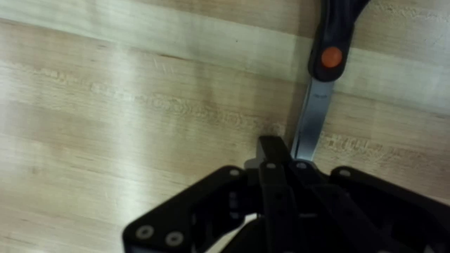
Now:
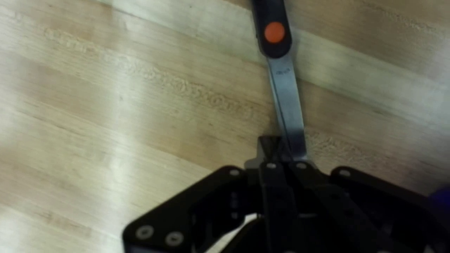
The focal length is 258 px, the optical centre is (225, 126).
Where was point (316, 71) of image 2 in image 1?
[369, 84]
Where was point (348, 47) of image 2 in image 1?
[399, 58]
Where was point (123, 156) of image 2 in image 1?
hidden
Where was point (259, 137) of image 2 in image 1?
on the gripper
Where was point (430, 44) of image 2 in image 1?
out of view
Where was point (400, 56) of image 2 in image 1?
out of view
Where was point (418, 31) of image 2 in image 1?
out of view
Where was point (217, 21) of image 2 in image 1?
[264, 50]
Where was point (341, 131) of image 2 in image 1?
[399, 138]
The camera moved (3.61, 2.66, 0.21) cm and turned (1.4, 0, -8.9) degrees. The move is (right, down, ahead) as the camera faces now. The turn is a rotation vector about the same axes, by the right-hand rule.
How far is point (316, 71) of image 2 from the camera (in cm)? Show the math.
Same point in image 1: (369, 84)
Lens distortion: small
With the camera's turn undone = (369, 84) rotated by (-1.4, 0, 8.9) degrees = (373, 113)
Parallax in x = 373 − 316 = 57 px
Pixels from centre = 373 − 225 = 148 px
Depth = (focal length × move right − pixels from centre × move ahead) / parallax = (258 × 3.61 − 148 × 0.21) / 57 = (931.38 − 31.08) / 57 = 900.3 / 57 = 15.8 cm
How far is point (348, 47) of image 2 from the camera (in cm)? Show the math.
Same point in image 1: (399, 58)
Lens distortion: small
With the camera's turn undone = (399, 58) rotated by (-1.4, 0, 8.9) degrees = (406, 92)
Parallax in x = 406 − 348 = 58 px
Pixels from centre = 406 − 225 = 181 px
Depth = (focal length × move right − pixels from centre × move ahead) / parallax = (258 × 3.61 − 181 × 0.21) / 58 = (931.38 − 38.01) / 58 = 893.37 / 58 = 15.4 cm
